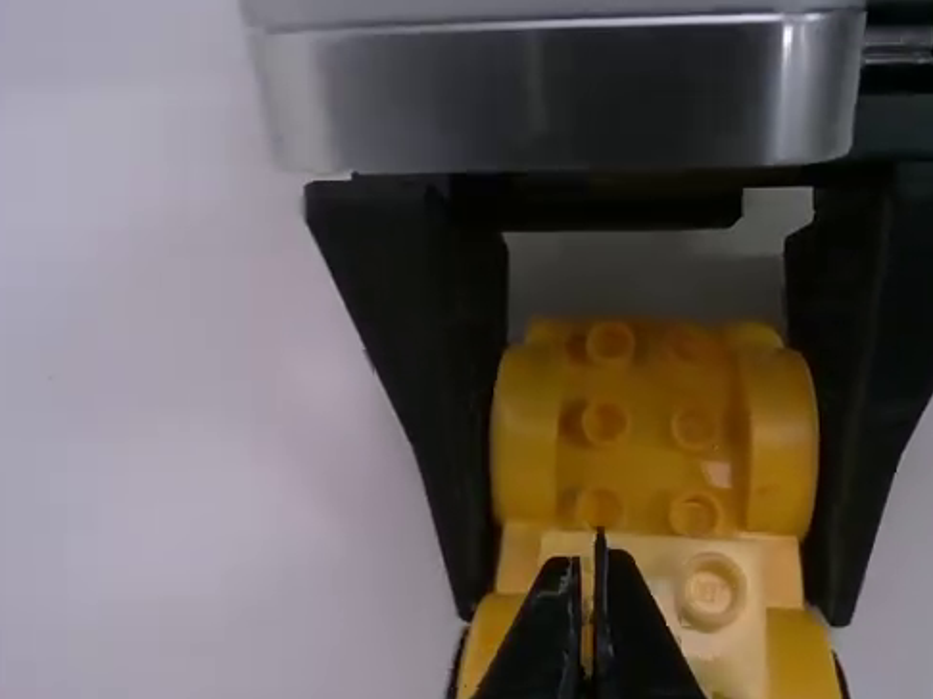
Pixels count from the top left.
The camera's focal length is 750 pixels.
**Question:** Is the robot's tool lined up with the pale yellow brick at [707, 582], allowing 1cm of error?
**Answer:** No.

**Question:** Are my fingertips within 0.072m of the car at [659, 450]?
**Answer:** Yes.

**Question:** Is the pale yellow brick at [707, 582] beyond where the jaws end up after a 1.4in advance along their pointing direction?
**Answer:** No.

